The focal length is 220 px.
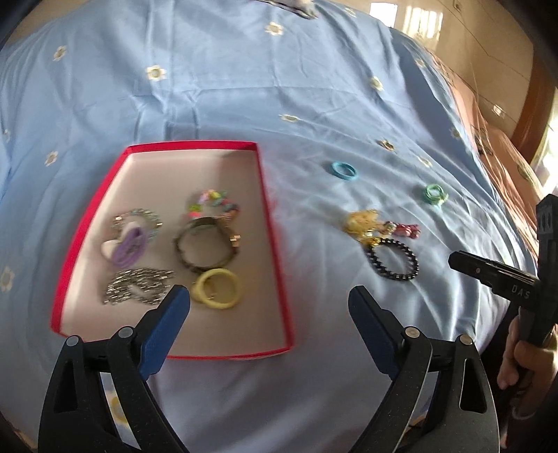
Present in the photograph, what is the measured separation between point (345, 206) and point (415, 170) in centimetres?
21.2

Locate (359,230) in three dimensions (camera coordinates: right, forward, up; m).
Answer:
(0.101, 0.229, -0.001)

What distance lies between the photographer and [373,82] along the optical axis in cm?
45.5

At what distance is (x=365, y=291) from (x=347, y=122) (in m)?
0.461

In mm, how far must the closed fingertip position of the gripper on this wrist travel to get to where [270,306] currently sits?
52

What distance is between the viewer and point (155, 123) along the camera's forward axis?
1.203ft

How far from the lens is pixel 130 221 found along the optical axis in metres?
0.210

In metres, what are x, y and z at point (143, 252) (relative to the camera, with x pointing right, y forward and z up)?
(-0.124, 0.186, -0.023)

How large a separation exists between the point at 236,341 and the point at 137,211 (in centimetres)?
18.2

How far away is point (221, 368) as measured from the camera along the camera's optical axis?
0.447 feet

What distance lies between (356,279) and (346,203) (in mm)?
115

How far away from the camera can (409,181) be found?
30.5 centimetres

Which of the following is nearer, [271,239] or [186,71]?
[271,239]

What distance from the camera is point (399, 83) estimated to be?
48.6cm

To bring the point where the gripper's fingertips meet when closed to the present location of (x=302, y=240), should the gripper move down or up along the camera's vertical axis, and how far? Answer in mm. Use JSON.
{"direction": "up", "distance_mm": 23}

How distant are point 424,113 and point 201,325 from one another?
79.6 centimetres

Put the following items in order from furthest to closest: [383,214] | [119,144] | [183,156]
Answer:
[119,144]
[183,156]
[383,214]

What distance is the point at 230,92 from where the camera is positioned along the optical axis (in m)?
0.409

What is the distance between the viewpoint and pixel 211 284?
0.180 meters

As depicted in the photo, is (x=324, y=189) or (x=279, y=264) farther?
(x=324, y=189)

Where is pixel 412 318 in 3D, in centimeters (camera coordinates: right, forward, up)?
(13.8, 16.0, -8.6)

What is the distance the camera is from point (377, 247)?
22.8cm

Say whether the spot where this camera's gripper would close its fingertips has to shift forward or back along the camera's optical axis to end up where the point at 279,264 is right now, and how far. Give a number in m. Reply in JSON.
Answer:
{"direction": "forward", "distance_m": 0.044}

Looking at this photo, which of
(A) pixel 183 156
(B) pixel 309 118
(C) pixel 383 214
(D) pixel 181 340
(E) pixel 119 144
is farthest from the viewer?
(B) pixel 309 118

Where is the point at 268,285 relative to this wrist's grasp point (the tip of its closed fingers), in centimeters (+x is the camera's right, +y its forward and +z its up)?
(0.0, 5.5, -1.4)

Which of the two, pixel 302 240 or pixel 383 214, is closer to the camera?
pixel 302 240

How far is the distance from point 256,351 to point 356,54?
0.709 m
